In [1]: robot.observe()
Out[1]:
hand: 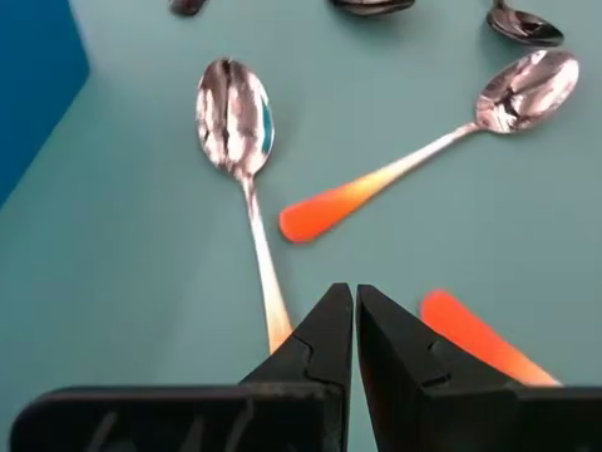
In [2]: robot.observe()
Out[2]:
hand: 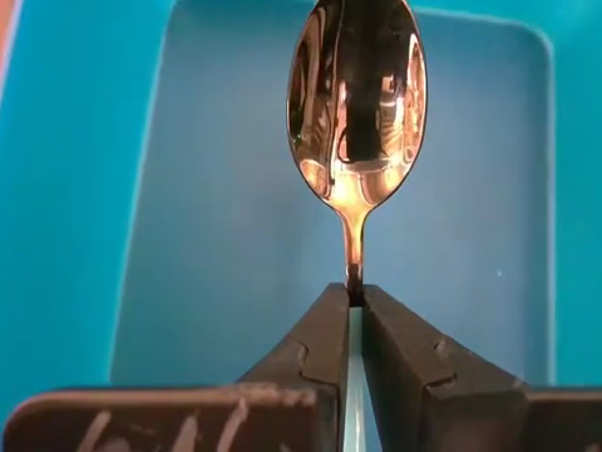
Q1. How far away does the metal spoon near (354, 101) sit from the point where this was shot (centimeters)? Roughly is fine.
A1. 10 centimeters.

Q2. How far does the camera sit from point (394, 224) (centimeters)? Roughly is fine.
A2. 15 centimeters.

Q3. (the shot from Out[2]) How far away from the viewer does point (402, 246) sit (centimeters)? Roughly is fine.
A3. 15 centimeters.

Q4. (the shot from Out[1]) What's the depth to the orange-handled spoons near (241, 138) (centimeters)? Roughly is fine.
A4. 17 centimeters.

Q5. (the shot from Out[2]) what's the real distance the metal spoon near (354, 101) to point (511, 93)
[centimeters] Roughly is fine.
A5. 10 centimeters.

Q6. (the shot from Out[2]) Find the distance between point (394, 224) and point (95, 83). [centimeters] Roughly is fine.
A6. 11 centimeters.

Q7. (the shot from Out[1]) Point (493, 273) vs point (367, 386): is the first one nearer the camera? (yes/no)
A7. No.

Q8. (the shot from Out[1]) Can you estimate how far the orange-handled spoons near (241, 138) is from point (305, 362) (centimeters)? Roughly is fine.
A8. 13 centimeters.

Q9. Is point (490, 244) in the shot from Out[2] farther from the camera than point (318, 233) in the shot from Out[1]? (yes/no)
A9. No.

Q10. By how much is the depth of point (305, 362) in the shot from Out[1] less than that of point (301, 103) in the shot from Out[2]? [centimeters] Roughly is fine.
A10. 4 centimeters.

